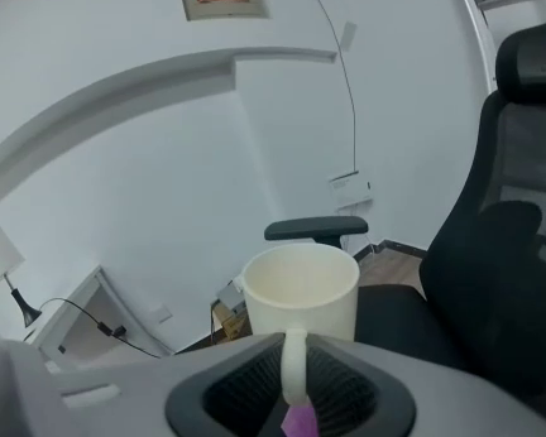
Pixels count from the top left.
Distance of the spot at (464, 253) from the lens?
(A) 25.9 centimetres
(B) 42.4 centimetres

A

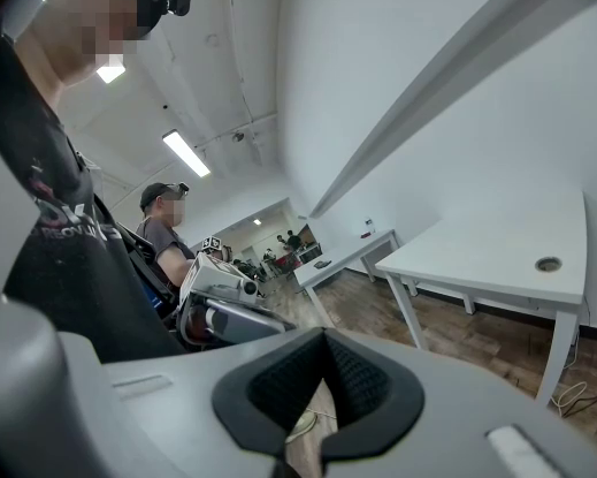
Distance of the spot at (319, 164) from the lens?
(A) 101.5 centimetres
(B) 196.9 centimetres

B

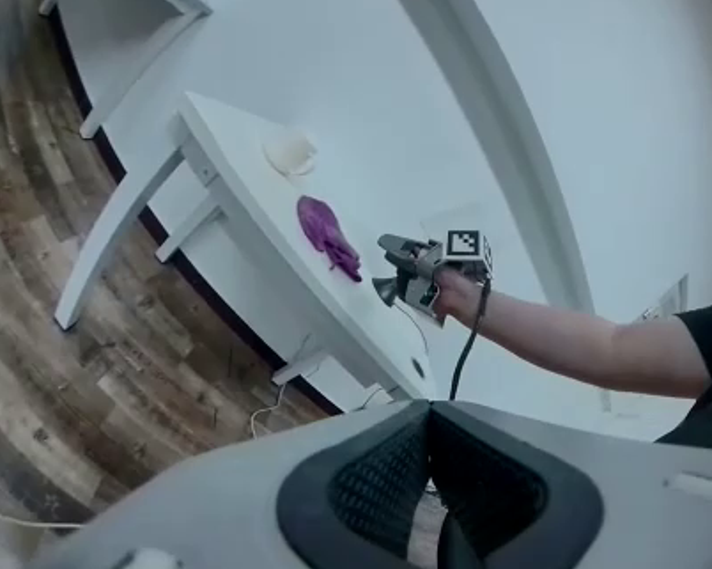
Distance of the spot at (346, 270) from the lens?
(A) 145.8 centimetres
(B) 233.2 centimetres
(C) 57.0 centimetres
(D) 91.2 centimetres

C

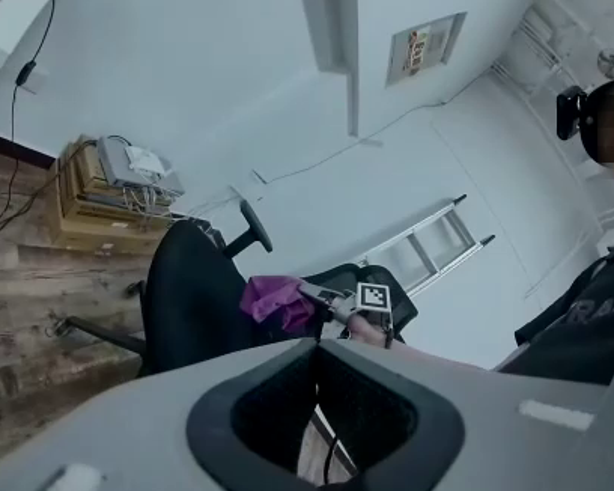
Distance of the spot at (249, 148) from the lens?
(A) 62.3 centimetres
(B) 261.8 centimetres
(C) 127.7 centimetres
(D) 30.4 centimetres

C

